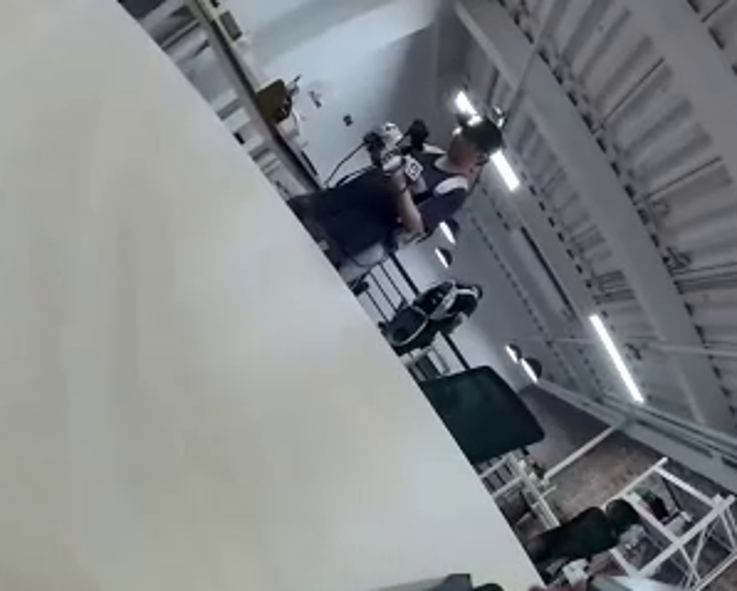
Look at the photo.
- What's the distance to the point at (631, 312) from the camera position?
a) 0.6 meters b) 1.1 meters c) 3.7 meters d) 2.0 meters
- c
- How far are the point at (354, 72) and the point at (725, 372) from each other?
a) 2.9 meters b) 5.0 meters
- b
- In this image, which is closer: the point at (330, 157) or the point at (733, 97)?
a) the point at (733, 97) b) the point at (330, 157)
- a
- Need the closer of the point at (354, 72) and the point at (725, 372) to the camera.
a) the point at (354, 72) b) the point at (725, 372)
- b
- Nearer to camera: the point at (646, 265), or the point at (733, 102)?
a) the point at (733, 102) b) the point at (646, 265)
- a
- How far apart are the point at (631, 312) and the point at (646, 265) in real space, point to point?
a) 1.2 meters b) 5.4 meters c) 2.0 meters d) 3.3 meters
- a
